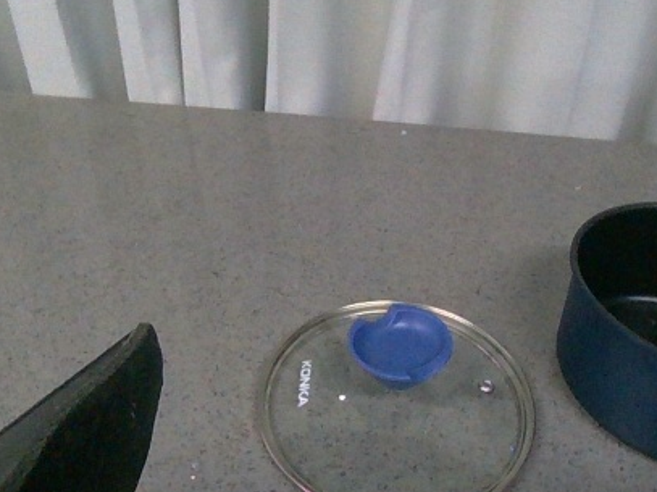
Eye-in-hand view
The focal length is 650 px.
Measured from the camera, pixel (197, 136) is 72.7 cm away.
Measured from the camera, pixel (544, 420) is 39.2 cm away.
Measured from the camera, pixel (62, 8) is 72.9 cm away.
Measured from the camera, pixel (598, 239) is 43.1 cm away.
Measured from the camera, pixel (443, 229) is 56.4 cm away.
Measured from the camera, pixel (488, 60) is 70.8 cm away.
